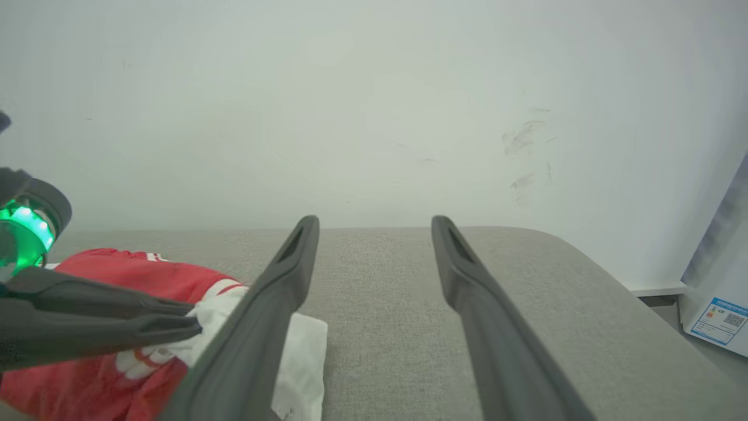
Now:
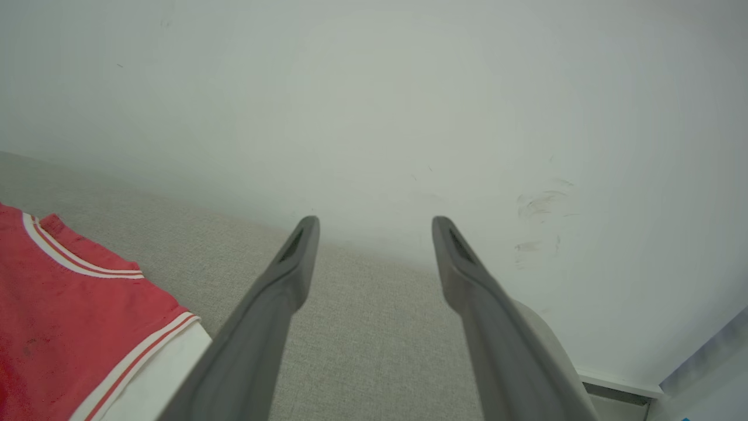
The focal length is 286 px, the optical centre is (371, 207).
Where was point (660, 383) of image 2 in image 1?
[681, 278]
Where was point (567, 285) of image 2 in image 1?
[569, 208]
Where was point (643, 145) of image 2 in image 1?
[597, 56]
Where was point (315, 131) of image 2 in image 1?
[296, 127]
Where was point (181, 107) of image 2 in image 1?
[158, 142]
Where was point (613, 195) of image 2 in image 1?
[584, 109]
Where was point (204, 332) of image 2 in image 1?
hidden
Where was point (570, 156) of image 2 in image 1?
[536, 84]
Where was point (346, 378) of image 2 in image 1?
[400, 318]
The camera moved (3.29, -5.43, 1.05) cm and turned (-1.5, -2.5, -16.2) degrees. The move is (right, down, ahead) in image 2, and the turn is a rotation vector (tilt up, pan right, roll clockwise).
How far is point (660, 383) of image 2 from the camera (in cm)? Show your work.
Match in image 1: (681, 278)
Lens distortion: too large to triangulate
Estimated depth ≈ 67.5 cm
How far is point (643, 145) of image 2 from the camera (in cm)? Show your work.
Match in image 1: (597, 56)
Lens distortion: too large to triangulate
Estimated depth ≈ 45.8 cm
